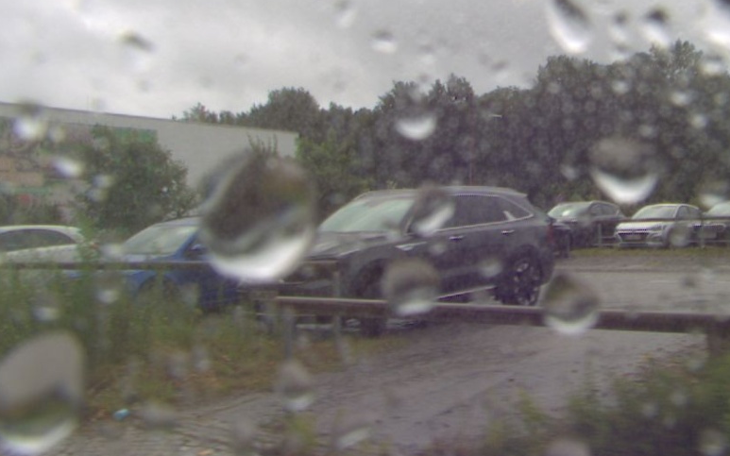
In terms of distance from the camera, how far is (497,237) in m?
12.3

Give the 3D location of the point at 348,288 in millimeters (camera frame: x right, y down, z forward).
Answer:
(-160, 647, 10427)

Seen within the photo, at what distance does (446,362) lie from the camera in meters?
8.83

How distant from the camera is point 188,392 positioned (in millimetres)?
7993

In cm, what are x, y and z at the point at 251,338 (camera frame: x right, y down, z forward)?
(-113, 110, 985)

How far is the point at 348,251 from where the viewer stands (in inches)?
412

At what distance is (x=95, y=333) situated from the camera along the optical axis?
869 centimetres

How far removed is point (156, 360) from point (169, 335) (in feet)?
2.09

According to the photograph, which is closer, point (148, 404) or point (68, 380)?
point (148, 404)

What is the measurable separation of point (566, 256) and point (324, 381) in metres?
16.8

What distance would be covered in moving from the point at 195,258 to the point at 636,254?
1517 centimetres

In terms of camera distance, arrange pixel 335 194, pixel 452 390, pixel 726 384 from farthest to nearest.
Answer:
pixel 335 194 → pixel 452 390 → pixel 726 384

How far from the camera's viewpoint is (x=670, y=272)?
746 inches

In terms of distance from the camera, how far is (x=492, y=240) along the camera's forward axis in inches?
480

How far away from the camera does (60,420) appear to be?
23.6ft

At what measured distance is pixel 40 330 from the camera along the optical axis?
347 inches

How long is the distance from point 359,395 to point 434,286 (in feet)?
12.9

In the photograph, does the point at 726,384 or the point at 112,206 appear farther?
the point at 112,206

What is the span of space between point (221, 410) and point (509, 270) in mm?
5875

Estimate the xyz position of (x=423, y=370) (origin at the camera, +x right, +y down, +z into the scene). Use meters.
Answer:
(0.56, 1.26, 8.51)

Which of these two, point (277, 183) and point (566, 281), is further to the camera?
point (277, 183)

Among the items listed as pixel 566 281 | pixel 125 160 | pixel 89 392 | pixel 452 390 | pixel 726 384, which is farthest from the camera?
pixel 125 160

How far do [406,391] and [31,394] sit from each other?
2.84 metres
